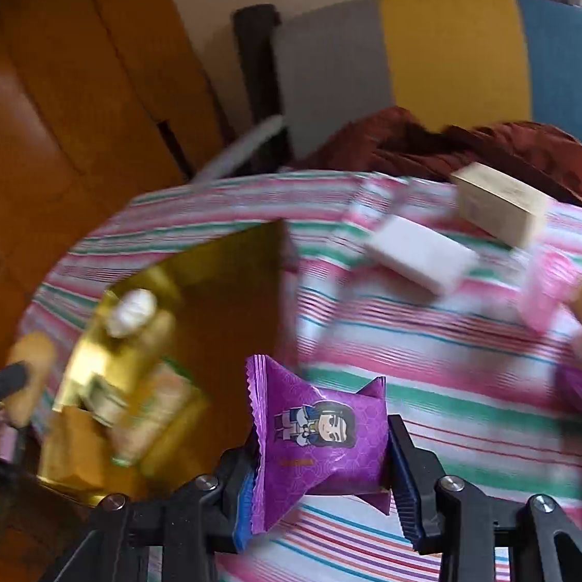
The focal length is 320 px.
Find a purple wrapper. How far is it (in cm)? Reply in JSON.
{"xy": [322, 442], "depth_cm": 9.6}
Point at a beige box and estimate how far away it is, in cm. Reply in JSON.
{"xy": [491, 200], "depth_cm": 26.5}
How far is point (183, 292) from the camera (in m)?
0.369
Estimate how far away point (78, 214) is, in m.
0.749
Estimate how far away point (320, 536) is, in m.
0.177
